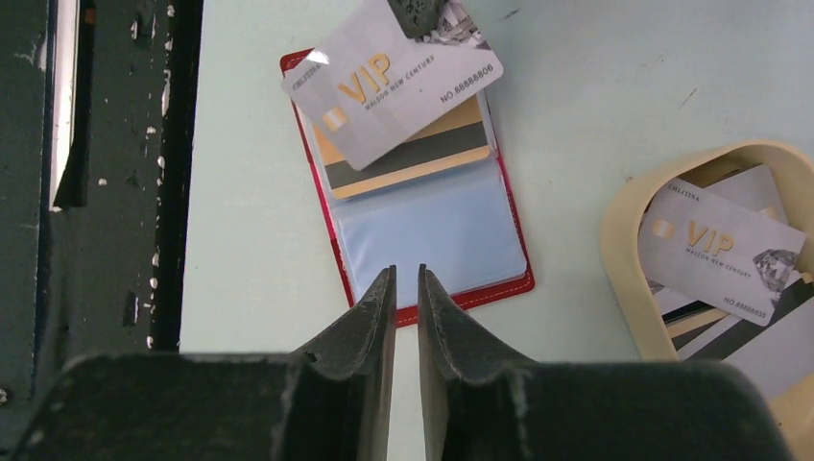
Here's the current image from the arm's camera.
Q: If the frame stays fixed, which way must the picture move to put the card seen at (719, 254) in the centre, left or right?
A: left
Q: A hand reaching in from which edge of the photo is more likely to knock the card seen at (719, 254), right or left?
A: right
